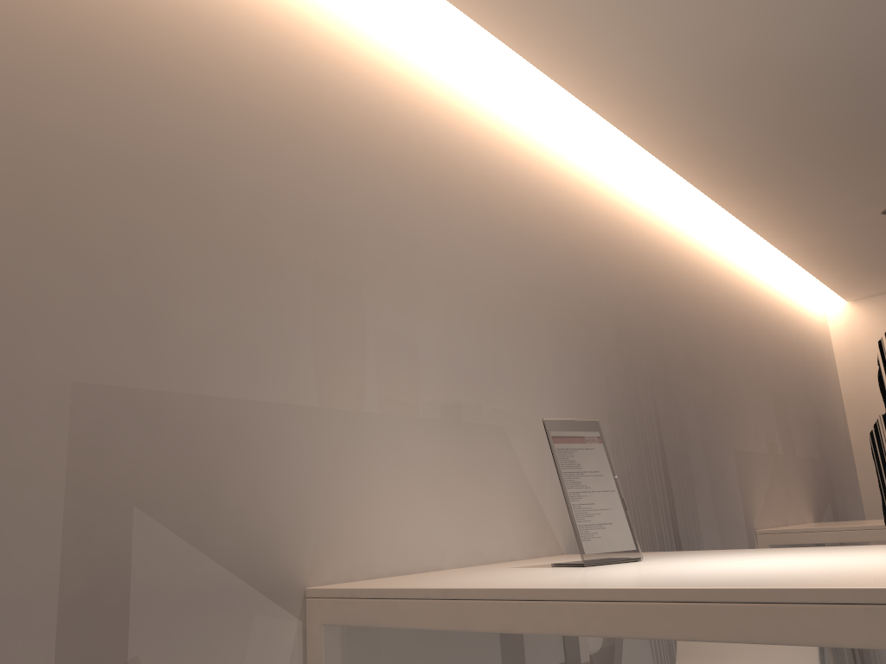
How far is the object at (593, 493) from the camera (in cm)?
176.0
